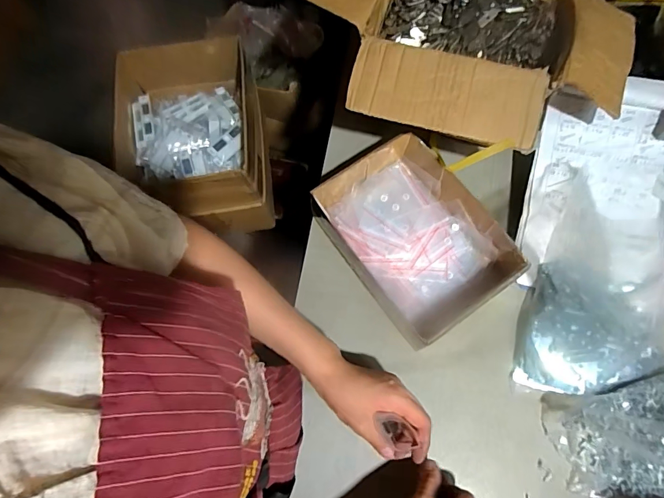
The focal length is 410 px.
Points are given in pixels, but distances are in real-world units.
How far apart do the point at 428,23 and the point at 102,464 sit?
0.665 meters

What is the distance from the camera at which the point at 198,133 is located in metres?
0.781

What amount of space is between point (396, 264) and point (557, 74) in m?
0.309

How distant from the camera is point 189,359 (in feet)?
0.875

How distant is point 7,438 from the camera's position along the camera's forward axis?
0.604 ft

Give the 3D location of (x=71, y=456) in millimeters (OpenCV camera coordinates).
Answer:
(-129, 103, 204)

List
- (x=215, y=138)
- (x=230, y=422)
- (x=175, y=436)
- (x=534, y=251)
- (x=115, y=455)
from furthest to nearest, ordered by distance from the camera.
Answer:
1. (x=215, y=138)
2. (x=534, y=251)
3. (x=230, y=422)
4. (x=175, y=436)
5. (x=115, y=455)

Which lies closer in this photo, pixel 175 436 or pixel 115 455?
pixel 115 455

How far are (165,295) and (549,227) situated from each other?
519mm

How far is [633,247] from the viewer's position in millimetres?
557

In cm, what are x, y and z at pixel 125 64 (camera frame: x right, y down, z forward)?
(-39.4, -35.1, 78.7)

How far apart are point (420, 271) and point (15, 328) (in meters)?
0.469

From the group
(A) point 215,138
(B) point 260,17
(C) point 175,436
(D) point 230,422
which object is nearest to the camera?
(C) point 175,436

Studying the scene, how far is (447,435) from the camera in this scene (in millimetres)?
521

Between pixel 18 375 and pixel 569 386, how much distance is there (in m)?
0.547

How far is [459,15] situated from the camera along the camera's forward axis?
2.020 ft

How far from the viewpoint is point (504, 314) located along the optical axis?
571mm

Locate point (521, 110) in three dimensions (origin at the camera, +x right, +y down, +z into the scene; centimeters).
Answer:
(22.8, -16.7, 49.8)

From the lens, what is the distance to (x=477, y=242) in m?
0.590

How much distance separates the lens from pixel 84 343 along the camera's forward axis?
223 millimetres

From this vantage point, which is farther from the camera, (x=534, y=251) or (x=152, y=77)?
(x=152, y=77)

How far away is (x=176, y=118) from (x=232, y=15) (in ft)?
1.552

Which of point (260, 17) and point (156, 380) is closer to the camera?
point (156, 380)
